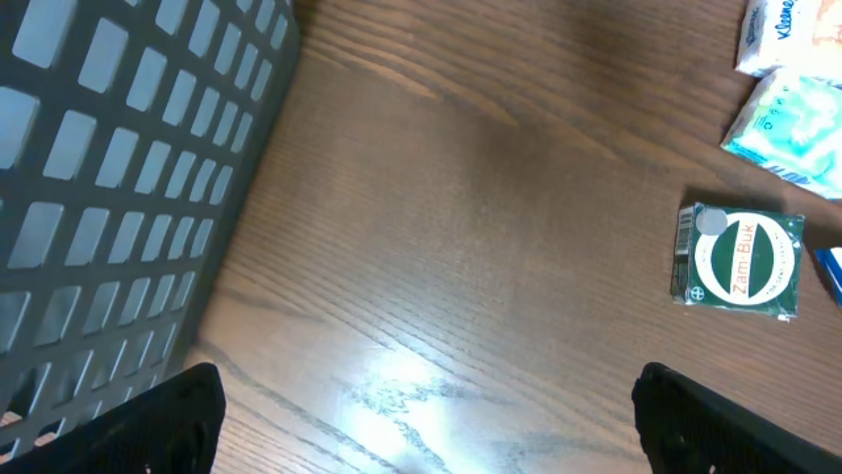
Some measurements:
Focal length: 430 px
<question>The green Zam-Buk box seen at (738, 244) sits on which side of the fingers, left or right?</question>
<answer>right</answer>
<question>how far left or right do the fingers have to go to be in line with the teal packet seen at (784, 136)
I need it in inches.</question>
<answer>right: 8.5</answer>
<question>What's the remaining forward stroke to the teal packet seen at (784, 136), in inches? Digits only.</question>
<answer>7.2</answer>
